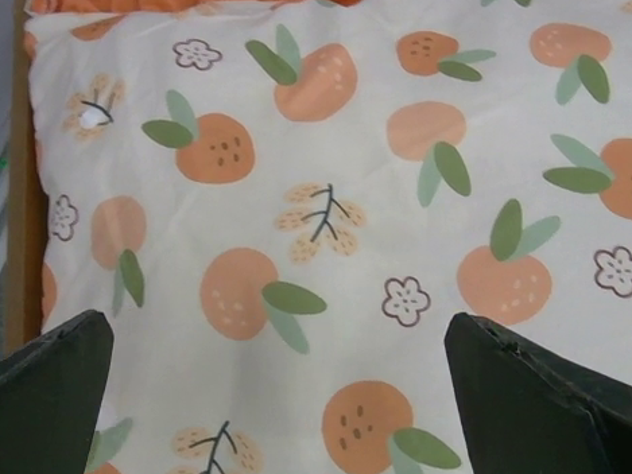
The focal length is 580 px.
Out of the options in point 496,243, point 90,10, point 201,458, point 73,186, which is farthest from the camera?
point 90,10

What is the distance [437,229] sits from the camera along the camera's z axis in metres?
0.253

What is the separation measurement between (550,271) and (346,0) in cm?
20.7

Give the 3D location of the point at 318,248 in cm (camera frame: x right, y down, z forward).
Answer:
(0.1, 0.5, 24.6)

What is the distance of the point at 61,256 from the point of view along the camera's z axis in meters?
0.272

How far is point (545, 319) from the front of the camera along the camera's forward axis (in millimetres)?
237

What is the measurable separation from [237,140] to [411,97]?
0.277 ft

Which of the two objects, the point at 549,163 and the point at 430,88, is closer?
the point at 549,163

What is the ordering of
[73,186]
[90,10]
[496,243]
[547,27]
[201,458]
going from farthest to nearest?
1. [90,10]
2. [547,27]
3. [73,186]
4. [496,243]
5. [201,458]

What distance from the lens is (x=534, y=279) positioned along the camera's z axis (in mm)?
242

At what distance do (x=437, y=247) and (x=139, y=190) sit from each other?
132mm

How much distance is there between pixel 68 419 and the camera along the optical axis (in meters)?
0.113

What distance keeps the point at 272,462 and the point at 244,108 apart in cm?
15.7

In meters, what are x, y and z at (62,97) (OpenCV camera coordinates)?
(-0.132, -0.073, 0.301)

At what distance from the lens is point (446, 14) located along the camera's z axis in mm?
310

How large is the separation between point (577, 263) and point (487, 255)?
0.036 meters

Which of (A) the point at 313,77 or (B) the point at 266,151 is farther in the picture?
(A) the point at 313,77

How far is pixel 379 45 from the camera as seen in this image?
0.295 meters

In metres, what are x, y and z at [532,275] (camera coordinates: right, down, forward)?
(0.089, 0.016, 0.243)

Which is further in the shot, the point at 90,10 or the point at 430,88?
the point at 90,10

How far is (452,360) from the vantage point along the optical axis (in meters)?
0.150

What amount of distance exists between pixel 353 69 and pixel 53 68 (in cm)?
16.2

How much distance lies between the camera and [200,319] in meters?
0.235
